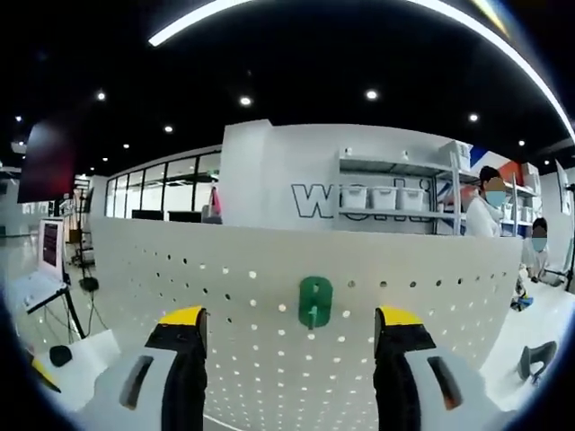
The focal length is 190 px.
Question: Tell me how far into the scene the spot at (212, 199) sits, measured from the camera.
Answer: 243.4 centimeters

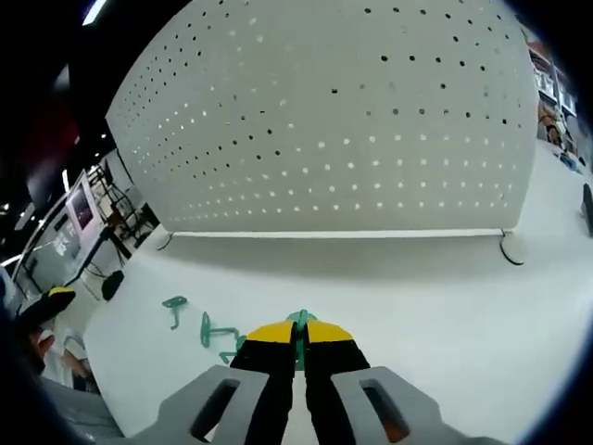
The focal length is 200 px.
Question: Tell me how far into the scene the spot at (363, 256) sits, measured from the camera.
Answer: 22.5 centimeters

